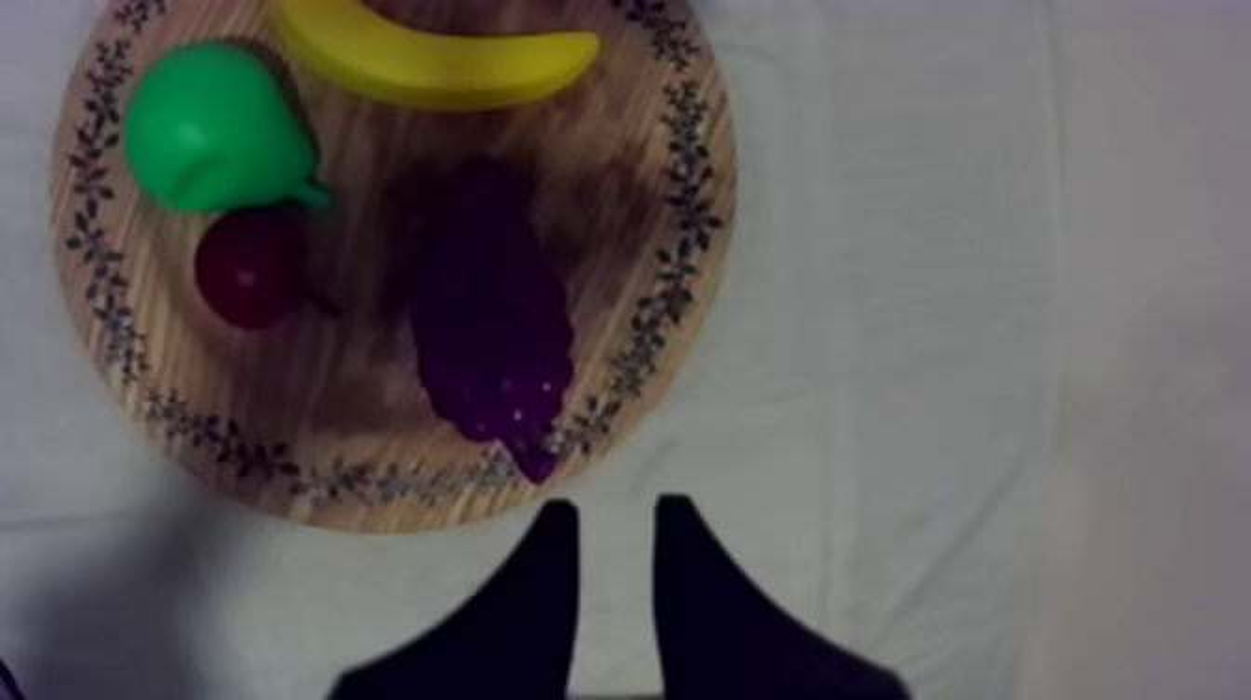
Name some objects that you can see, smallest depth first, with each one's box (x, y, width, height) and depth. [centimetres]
1. green toy pear: [125, 43, 205, 169]; 20.5 cm
2. red toy cherry: [195, 207, 112, 123]; 23.2 cm
3. yellow banana: [270, 0, 329, 112]; 23.3 cm
4. purple grape bunch: [410, 162, 163, 320]; 26.0 cm
5. round wooden board: [52, 0, 683, 532]; 28.5 cm

